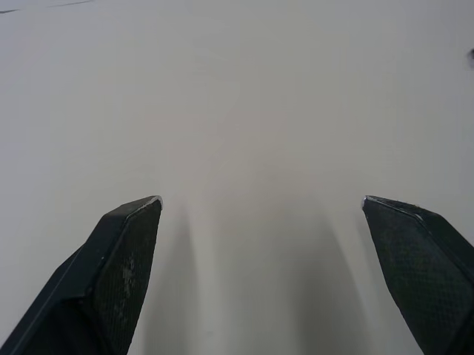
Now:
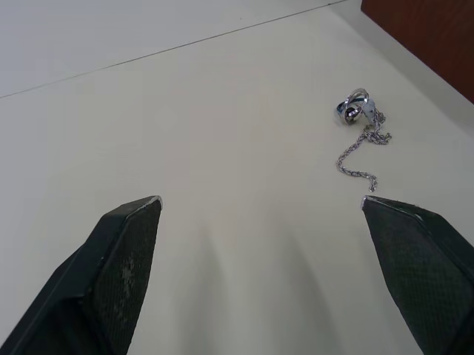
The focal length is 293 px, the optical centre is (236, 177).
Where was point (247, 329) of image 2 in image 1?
[370, 261]
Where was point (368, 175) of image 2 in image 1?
out of view
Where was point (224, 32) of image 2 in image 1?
out of view
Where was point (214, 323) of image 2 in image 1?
[332, 251]
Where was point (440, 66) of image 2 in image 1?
out of view
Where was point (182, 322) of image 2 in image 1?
[297, 245]
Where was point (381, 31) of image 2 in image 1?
out of view
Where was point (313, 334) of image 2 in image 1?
hidden
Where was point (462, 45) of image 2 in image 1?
out of view
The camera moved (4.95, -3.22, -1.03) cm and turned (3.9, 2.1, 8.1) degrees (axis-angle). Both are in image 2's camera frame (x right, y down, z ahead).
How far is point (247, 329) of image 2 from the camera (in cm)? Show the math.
Same point in image 1: (370, 261)
Lens distortion: small
With the camera's turn undone = (370, 261) rotated by (-3.9, -2.1, -8.1) degrees = (372, 262)
Shift in x = 372 - 247 = 125 px
Pixels from centre = 372 - 236 = 136 px
Depth = (focal length × move right - pixels from centre × move ahead) / shift = (293 × 4.95 - 136 × (-1.03)) / 125 = (1450.35 - (-140.08)) / 125 = 1590.43 / 125 = 12.7 cm
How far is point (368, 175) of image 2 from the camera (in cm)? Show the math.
Same point in image 1: out of view, so can't triangulate
Depth ≈ 16.3 cm
